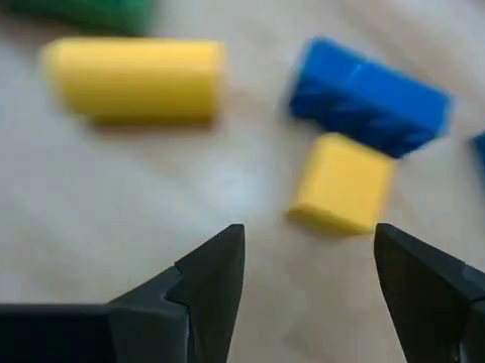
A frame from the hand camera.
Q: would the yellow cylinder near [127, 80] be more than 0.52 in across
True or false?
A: True
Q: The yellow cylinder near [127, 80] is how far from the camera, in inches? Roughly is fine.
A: About 5 in
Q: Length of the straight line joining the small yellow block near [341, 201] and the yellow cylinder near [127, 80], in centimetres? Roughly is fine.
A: About 9 cm
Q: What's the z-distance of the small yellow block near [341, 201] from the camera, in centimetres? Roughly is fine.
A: About 12 cm
